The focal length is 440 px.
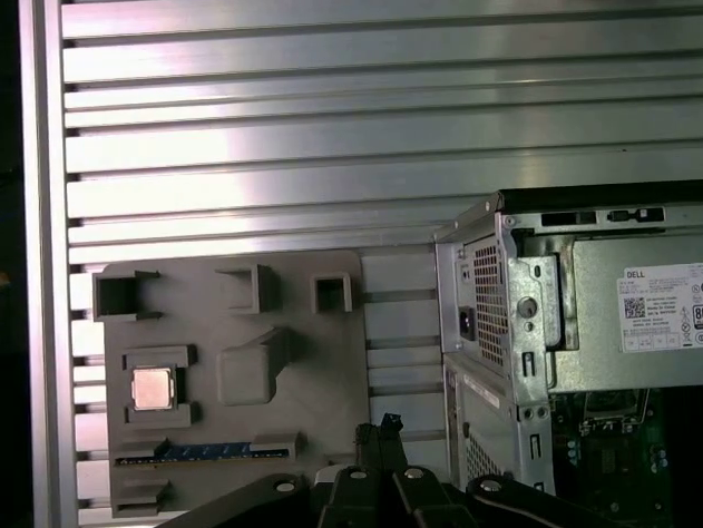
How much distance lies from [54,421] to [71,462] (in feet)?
0.13

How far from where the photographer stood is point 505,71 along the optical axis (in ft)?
1.28

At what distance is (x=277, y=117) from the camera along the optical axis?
1.271 feet

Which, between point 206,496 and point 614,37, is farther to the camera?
point 614,37

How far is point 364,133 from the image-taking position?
38.7cm

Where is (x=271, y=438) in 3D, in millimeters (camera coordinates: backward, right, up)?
(-357, -65, -142)

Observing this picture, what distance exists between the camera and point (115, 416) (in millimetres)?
365

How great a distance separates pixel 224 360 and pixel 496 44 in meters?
0.35

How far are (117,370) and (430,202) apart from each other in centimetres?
30.2

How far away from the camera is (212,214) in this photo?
0.38 m

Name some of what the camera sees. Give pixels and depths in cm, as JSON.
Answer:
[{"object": "cpu", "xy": [153, 388], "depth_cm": 35.4}, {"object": "tray", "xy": [306, 331], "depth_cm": 37.1}]

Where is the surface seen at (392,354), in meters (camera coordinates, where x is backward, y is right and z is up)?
(-0.376, 0.035, -0.077)

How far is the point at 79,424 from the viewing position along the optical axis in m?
0.37

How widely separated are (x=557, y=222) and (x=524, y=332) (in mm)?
56

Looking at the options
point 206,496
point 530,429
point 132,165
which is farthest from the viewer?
point 132,165

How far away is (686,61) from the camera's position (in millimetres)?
392

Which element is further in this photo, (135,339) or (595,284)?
(135,339)

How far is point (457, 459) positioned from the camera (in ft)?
1.08
